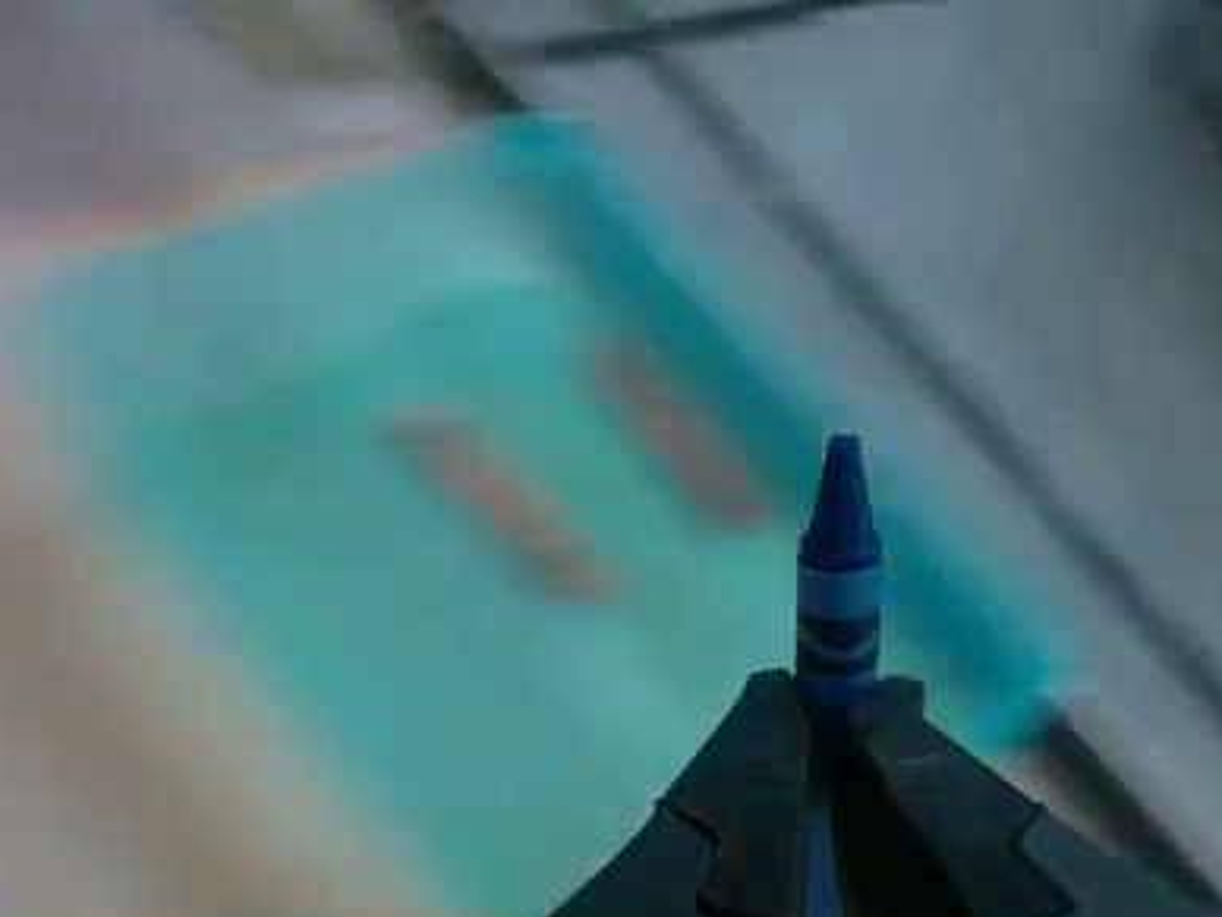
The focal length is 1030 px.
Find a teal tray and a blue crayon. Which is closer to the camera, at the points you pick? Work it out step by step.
Teal tray: at (426, 285), depth ~ 36.8 cm
Blue crayon: at (842, 587), depth ~ 9.9 cm
Comparison: 9.9 < 36.8
Closer to the camera: blue crayon
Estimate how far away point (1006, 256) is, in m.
1.99
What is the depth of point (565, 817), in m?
0.30
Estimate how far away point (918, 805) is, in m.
0.08
